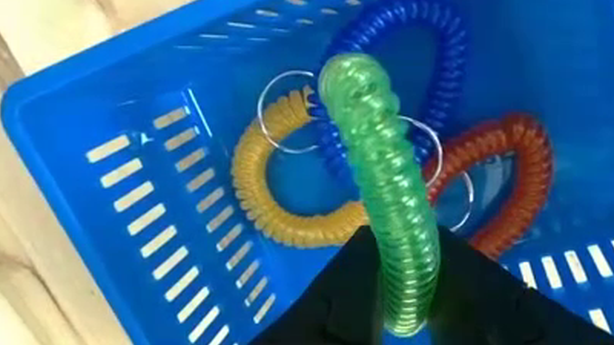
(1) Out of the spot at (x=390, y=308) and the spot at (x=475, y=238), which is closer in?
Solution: spot at (x=390, y=308)
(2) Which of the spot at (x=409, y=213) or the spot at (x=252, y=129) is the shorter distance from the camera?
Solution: spot at (x=409, y=213)
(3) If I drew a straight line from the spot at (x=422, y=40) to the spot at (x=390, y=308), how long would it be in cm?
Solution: 8.3
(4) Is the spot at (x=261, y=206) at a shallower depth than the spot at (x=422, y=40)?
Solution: no
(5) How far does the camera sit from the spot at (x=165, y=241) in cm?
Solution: 14.6
